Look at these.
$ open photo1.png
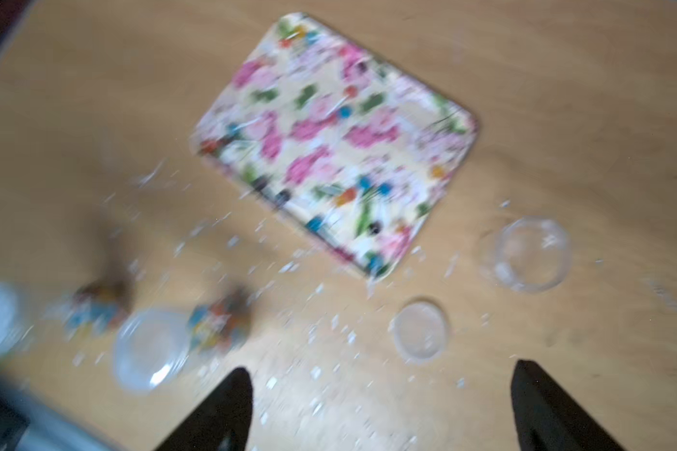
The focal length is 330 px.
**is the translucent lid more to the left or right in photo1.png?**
left

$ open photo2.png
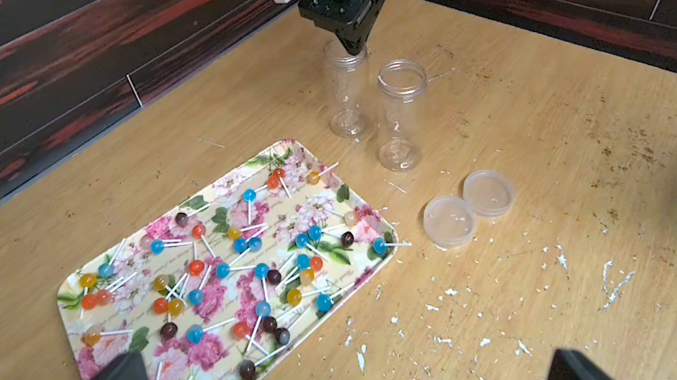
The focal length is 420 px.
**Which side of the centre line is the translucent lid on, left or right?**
right

